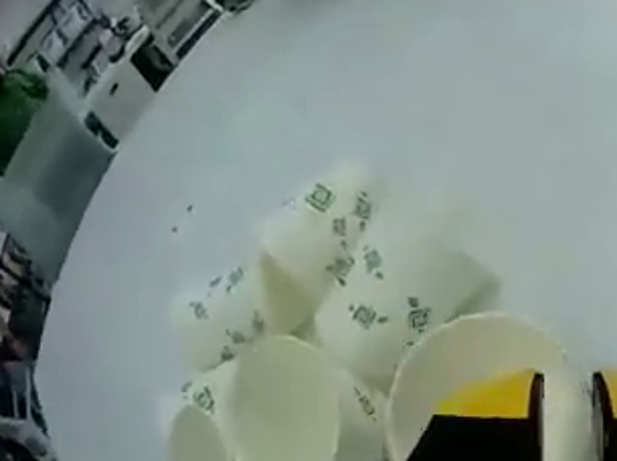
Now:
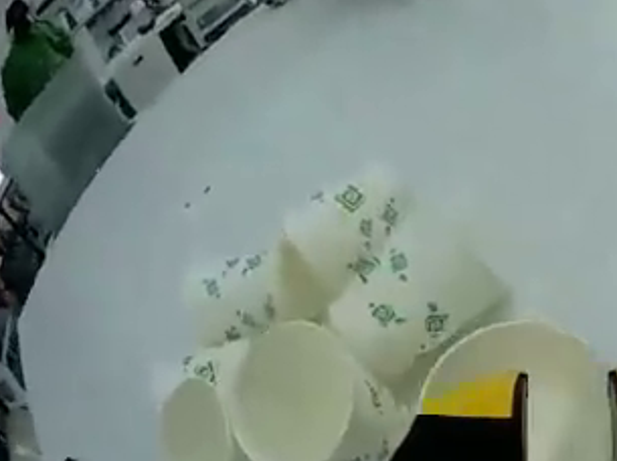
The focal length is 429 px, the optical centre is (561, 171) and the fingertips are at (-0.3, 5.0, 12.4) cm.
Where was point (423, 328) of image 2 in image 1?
[407, 325]
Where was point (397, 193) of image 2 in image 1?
[368, 186]
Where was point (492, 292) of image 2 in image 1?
[474, 280]
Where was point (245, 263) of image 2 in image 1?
[228, 280]
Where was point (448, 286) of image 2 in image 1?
[425, 278]
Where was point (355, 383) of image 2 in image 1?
[340, 395]
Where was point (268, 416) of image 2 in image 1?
[261, 436]
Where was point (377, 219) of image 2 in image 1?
[350, 216]
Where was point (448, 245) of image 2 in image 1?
[423, 236]
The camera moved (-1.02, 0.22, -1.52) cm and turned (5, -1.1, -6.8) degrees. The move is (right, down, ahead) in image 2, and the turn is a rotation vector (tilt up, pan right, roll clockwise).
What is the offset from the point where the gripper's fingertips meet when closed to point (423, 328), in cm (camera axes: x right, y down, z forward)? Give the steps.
Match in image 1: (407, 325)
Lens distortion: too large to triangulate
Depth: about 19.8 cm
Right of the camera: about -7.0 cm
Down from the camera: about 7.9 cm
Offset = (right, down, depth) - fingertips = (-7.0, 7.9, 19.8) - (-0.3, 5.0, 12.4) = (-6.7, 2.9, 7.4) cm
Would closing now pinch that exact spot? no
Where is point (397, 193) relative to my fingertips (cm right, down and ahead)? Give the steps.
Match in image 1: (368, 186)
Lens distortion: too large to triangulate
Depth: about 25.9 cm
Right of the camera: about -10.5 cm
Down from the camera: about 1.4 cm
Offset = (right, down, depth) - fingertips = (-10.5, 1.4, 25.9) - (-0.3, 5.0, 12.4) = (-10.2, -3.6, 13.5) cm
Would closing now pinch that exact spot? no
